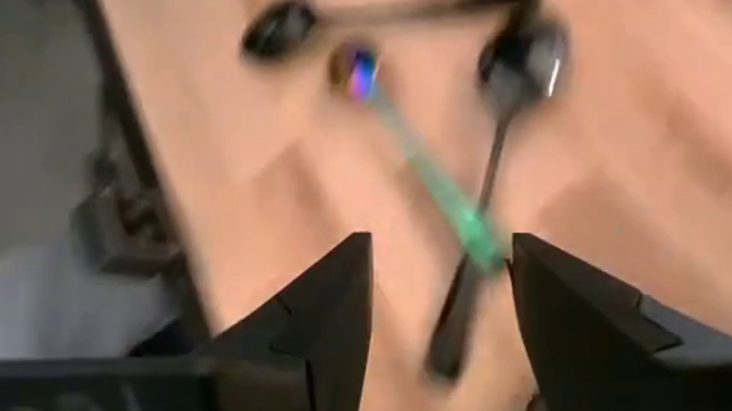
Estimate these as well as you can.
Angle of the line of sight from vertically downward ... 28°
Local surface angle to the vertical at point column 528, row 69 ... 73°
